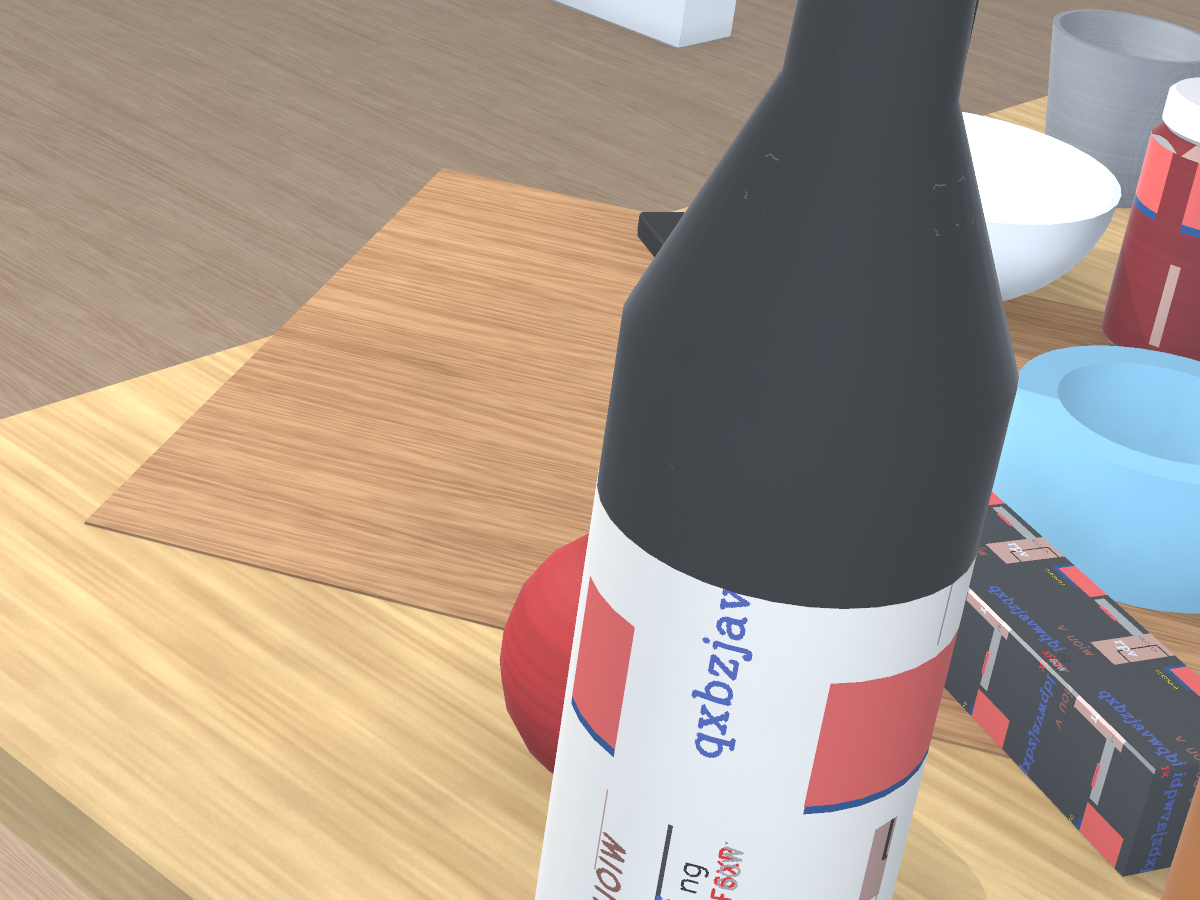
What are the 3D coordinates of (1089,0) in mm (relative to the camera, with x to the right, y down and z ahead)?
(998, -916, 4367)

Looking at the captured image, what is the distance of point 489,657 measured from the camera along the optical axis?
0.633m

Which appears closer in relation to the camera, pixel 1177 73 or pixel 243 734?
pixel 243 734

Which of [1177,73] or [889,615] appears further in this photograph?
[1177,73]

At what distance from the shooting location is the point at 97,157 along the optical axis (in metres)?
2.907

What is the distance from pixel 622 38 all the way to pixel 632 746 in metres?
3.383

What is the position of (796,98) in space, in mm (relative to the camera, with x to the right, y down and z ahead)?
(34, -62, 375)

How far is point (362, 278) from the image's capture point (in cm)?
86.0

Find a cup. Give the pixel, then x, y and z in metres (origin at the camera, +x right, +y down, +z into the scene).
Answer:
(1115, 85), at (0.246, -0.174, 1.021)

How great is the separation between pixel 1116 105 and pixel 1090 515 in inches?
15.11

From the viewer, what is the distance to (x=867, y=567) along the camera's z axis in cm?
38.8

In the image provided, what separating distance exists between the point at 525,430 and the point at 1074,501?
19.3cm

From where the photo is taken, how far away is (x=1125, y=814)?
0.572m

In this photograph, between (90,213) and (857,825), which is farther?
(90,213)

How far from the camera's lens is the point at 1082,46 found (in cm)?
102.3

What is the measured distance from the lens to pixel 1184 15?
436.0 cm

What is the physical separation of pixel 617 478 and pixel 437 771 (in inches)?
7.86

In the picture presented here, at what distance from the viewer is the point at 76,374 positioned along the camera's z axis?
92.14 inches
